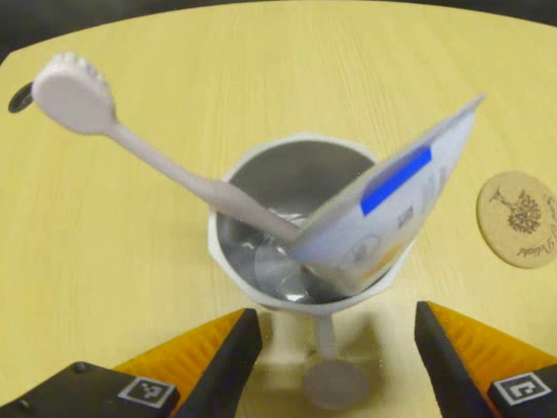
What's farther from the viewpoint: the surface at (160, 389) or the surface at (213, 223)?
the surface at (213, 223)
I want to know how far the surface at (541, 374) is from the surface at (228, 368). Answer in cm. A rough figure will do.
11 cm
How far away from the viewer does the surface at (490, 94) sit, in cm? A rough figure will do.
28 cm
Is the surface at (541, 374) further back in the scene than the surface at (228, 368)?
no
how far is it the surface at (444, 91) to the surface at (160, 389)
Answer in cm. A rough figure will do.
36 cm
